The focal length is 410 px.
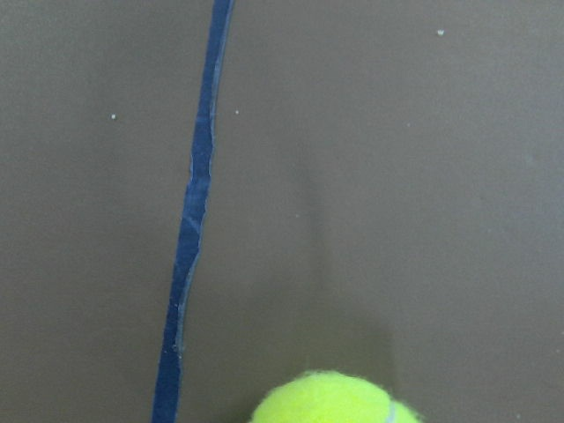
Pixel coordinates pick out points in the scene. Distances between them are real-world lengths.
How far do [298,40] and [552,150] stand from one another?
121 millimetres

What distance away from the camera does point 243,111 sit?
176 mm

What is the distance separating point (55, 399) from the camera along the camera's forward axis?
16.2 centimetres

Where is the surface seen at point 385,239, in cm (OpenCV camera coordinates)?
(4.3, 1.1, 17.2)

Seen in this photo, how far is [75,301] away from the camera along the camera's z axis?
0.166 metres

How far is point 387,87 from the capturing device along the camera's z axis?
179 mm

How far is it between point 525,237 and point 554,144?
1.71 inches

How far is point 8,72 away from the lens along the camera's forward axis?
0.175m

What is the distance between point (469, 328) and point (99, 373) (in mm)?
152

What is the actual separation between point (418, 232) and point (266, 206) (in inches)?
2.55

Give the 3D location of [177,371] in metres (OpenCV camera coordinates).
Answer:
(-0.042, 0.063, 0.164)

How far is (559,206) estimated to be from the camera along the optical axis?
0.576 ft

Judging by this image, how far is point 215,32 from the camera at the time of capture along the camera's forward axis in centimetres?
17.9

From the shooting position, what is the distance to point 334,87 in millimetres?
178

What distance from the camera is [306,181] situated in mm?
173

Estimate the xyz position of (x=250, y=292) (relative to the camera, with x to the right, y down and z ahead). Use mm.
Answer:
(-13, 32, 168)

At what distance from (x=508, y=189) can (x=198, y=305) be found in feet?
0.460

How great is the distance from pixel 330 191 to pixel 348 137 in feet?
0.083
